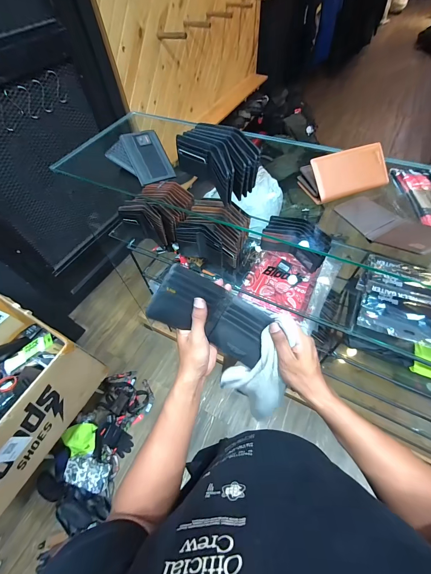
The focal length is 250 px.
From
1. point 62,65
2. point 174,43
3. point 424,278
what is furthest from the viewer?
point 174,43

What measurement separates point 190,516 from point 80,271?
1.662 meters

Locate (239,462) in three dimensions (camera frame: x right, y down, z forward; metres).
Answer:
(0.036, 0.259, 0.362)

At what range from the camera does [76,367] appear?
89.9 cm

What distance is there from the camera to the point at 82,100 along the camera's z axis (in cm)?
122.9

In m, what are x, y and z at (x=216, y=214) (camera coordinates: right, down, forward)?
(0.003, -0.254, 0.857)

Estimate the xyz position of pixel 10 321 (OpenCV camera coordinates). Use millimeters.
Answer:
(-896, 153, 1075)

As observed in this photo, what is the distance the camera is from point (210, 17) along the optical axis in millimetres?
1746

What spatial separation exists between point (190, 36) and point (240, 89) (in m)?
0.781

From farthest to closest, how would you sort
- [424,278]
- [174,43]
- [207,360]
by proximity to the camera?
[174,43]
[424,278]
[207,360]

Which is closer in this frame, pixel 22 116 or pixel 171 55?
pixel 22 116

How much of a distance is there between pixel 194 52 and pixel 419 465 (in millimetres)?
2401

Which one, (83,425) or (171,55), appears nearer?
(83,425)

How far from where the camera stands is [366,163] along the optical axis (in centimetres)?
56.6

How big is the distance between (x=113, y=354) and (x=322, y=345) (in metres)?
1.248

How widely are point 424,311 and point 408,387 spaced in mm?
941

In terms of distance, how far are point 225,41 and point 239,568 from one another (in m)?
2.890

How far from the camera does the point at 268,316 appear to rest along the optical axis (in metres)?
0.412

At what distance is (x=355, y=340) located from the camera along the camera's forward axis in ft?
2.524

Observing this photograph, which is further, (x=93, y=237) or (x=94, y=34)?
(x=93, y=237)

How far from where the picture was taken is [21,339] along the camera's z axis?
1.096 meters

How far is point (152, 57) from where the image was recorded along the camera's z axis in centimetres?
148.8

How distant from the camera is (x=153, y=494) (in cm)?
36.1
